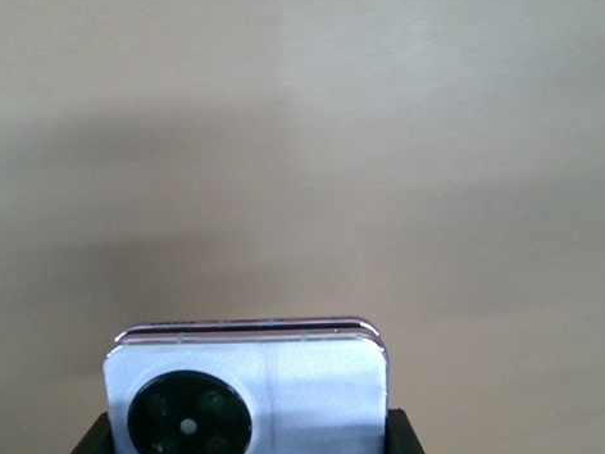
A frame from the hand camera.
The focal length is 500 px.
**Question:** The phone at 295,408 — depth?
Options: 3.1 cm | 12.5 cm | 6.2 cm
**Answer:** 12.5 cm

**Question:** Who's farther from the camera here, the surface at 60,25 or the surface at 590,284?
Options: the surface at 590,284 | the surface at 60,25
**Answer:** the surface at 590,284

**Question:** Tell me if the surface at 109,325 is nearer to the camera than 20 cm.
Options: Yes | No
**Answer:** No

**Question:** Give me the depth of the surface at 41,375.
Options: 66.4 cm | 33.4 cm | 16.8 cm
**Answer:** 33.4 cm

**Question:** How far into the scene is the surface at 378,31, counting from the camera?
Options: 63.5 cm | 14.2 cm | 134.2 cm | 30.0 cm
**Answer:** 30.0 cm

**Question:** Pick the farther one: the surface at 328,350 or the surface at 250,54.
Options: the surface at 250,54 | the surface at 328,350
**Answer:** the surface at 250,54

